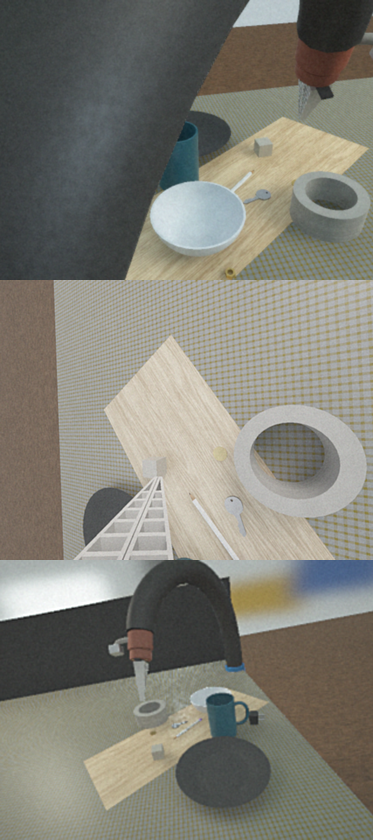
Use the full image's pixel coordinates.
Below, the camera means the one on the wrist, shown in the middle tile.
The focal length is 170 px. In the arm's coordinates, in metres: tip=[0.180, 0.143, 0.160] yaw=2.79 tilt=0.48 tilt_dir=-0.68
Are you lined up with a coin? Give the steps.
Coin: pixel (220, 453)
Spot straight below the gripper: (207, 453)
Error right in the image ≈ 0.020 m
Error up in the image ≈ 0.002 m
Image right, in the arm's axes = (cos(yaw), sin(yaw)) = (cos(2.79), sin(2.79)) = (-0.939, 0.344)
Image up, in the arm's axes = (-sin(yaw), cos(yaw)) = (-0.344, -0.939)
Move = error right * image right + error up * image up = 0.020 * (-0.939, 0.344) + 0.002 * (-0.344, -0.939) = (-0.019, 0.005) m
Target = tip + move = (0.180, 0.143) + (-0.019, 0.005) = (0.161, 0.148) m
Length of the move = sqrt((-0.019)^2 + 0.005^2) = 0.01965 m
Lined up (within 0.02 m)? 0.01965 < 0.02, so yes
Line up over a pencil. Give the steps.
Pencil: pixel (214, 528)
Spot straight below the gripper: (207, 453)
Error right in the image ≈ 0.011 m
Error up in the image ≈ -0.108 m
Image right, in the arm's axes = (cos(yaw), sin(yaw)) = (cos(2.79), sin(2.79)) = (-0.939, 0.344)
Image up, in the arm's axes = (-sin(yaw), cos(yaw)) = (-0.344, -0.939)
Move = error right * image right + error up * image up = 0.011 * (-0.939, 0.344) + (-0.108) * (-0.344, -0.939) = (0.027, 0.105) m
Target = tip + move = (0.180, 0.143) + (0.027, 0.105) = (0.207, 0.248) m
Length of the move = sqrt(0.027^2 + 0.105^2) = 0.108 m
Lined up before the move (within 0.02 m)? 0.108 >= 0.02, so no
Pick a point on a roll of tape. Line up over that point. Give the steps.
Roll of tape: pixel (314, 490)
Spot straight below the gripper: (207, 453)
Error right in the image ≈ 0.125 m
Error up in the image ≈ -0.021 m
Image right, in the arm's axes = (cos(yaw), sin(yaw)) = (cos(2.79), sin(2.79)) = (-0.939, 0.344)
Image up, in the arm's axes = (-sin(yaw), cos(yaw)) = (-0.344, -0.939)
Move = error right * image right + error up * image up = 0.125 * (-0.939, 0.344) + (-0.021) * (-0.344, -0.939) = (-0.110, 0.063) m
Target = tip + move = (0.180, 0.143) + (-0.110, 0.063) = (0.070, 0.206) m
Length of the move = sqrt((-0.110)^2 + 0.063^2) = 0.127 m
Lined up before the move (within 0.02 m)? 0.127 >= 0.02, so no
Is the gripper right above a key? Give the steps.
Key: pixel (236, 510)
Spot straight below the gripper: (207, 453)
Error right in the image ≈ 0.042 m
Error up in the image ≈ -0.076 m
Image right, in the arm's axes = (cos(yaw), sin(yaw)) = (cos(2.79), sin(2.79)) = (-0.939, 0.344)
Image up, in the arm's axes = (-sin(yaw), cos(yaw)) = (-0.344, -0.939)
Move = error right * image right + error up * image up = 0.042 * (-0.939, 0.344) + (-0.076) * (-0.344, -0.939) = (-0.013, 0.086) m
Target = tip + move = (0.180, 0.143) + (-0.013, 0.086) = (0.167, 0.229) m
Length of the move = sqrt((-0.013)^2 + 0.086^2) = 0.087 m
Lined up (within 0.02 m)? 0.087 >= 0.02, so no
